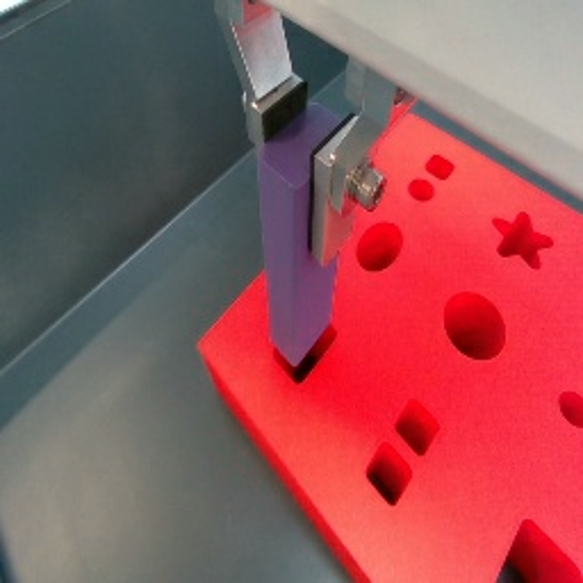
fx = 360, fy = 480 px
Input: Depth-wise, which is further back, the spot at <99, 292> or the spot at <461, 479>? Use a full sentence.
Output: In this photo, of the spot at <99, 292> and the spot at <461, 479>, the more distant one is the spot at <99, 292>.
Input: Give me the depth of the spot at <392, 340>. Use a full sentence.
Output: Along the camera's viewing axis, the spot at <392, 340> is 21.0 cm out.
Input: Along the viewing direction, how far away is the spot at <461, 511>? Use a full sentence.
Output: Looking through the camera, the spot at <461, 511> is about 16.9 cm away.
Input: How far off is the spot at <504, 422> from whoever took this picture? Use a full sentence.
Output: The z-distance from the camera to the spot at <504, 422> is 18.5 cm.
